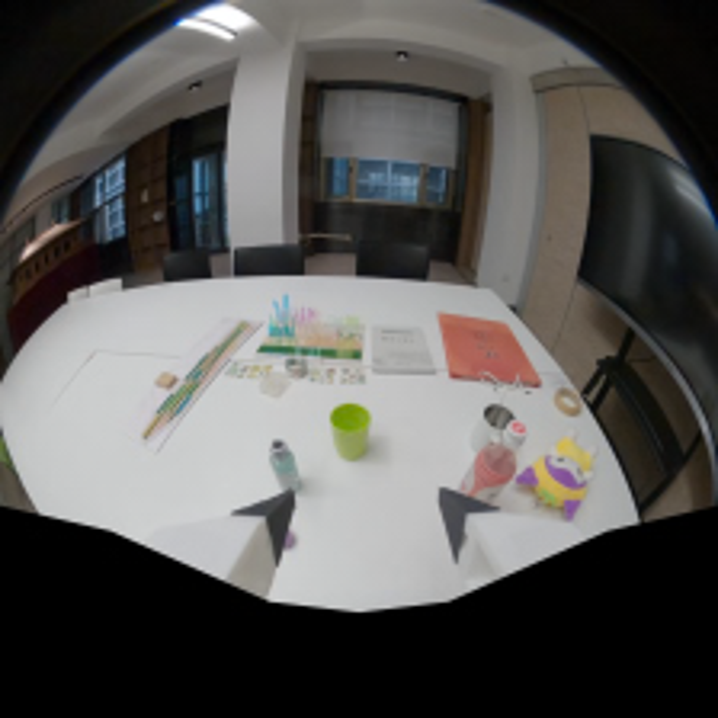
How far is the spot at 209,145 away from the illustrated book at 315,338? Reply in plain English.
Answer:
~5.6m
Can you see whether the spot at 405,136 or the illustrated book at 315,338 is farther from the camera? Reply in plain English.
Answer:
The spot at 405,136.
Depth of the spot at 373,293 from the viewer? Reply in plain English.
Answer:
Close to 1.2m.
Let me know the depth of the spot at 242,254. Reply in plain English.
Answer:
It's about 1.6m away.
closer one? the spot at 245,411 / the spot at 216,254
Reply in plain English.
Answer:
Should be the spot at 245,411.
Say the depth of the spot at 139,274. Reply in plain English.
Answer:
Roughly 4.2m from the viewpoint.
